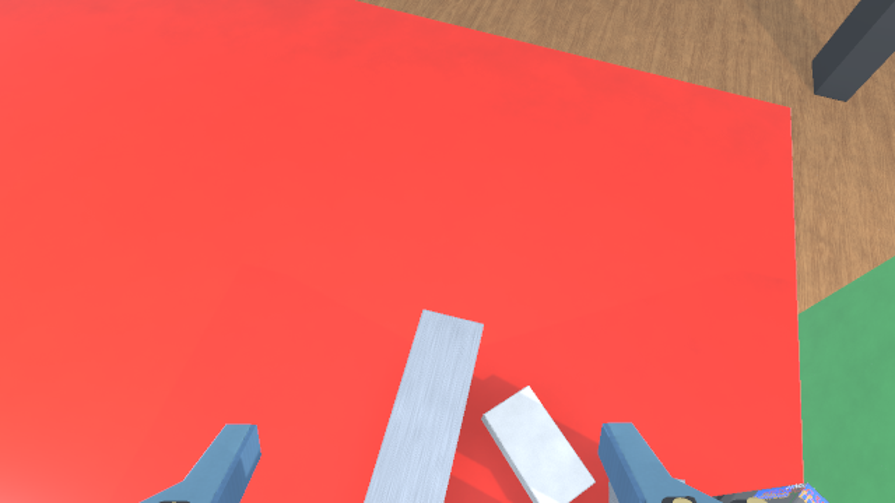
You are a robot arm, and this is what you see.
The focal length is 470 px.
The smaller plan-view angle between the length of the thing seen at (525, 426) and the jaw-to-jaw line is 59°.
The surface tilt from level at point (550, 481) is 0°.
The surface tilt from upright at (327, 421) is 90°.
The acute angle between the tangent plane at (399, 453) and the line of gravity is 90°.
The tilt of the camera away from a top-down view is 31°.
